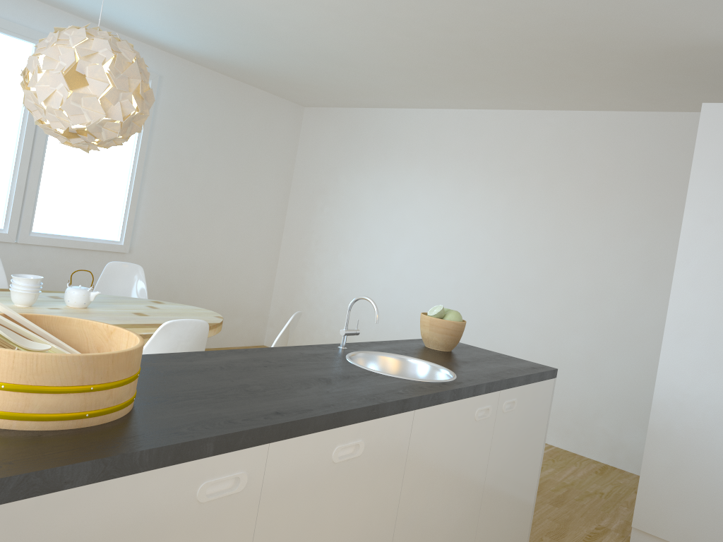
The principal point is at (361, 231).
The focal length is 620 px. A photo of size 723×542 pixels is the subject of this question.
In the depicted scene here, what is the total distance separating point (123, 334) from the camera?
1.42 m

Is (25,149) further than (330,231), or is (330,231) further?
(330,231)

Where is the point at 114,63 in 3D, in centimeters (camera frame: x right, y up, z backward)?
(-121, 82, -306)

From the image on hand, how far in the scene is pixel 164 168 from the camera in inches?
223

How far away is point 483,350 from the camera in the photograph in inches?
117

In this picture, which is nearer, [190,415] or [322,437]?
[190,415]

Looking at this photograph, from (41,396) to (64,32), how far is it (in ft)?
8.20

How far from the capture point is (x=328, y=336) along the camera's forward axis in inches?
254

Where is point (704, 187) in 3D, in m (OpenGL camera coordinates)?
(1.81, 0.23, -3.31)

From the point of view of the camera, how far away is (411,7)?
11.5 feet

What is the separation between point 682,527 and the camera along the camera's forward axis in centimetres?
320

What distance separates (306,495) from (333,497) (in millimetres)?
114

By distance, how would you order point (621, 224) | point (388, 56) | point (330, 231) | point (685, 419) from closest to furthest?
point (685, 419)
point (388, 56)
point (621, 224)
point (330, 231)

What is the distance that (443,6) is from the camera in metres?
3.42

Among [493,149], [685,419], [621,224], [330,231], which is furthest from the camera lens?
[330,231]

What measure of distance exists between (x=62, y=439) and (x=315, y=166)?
581cm

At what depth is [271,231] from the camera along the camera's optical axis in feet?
22.4

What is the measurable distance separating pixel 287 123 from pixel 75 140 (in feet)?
12.4

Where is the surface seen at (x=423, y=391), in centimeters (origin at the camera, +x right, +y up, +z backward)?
(19, -49, -192)

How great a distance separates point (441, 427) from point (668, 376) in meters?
1.91

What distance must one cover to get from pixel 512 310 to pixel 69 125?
3705 millimetres

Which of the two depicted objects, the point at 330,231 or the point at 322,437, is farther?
the point at 330,231

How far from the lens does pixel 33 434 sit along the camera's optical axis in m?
1.09
